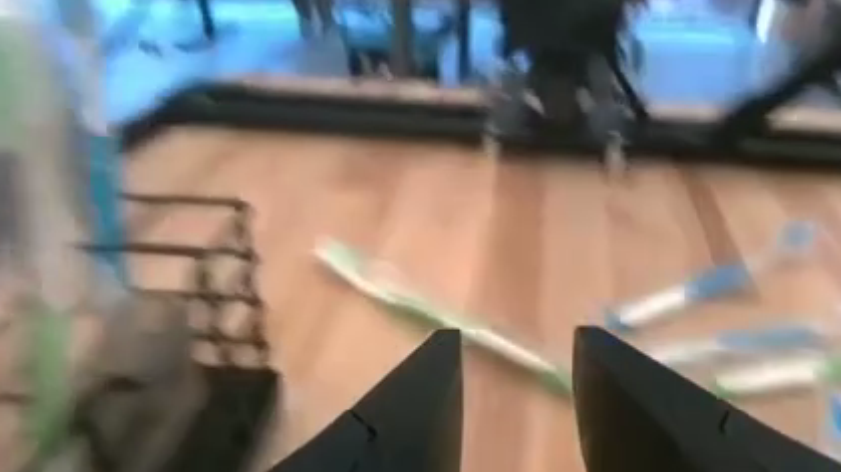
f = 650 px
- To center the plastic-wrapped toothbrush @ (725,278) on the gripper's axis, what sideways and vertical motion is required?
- Right 15.0cm, down 10.8cm
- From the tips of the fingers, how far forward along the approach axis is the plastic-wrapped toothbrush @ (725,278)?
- 26.9cm
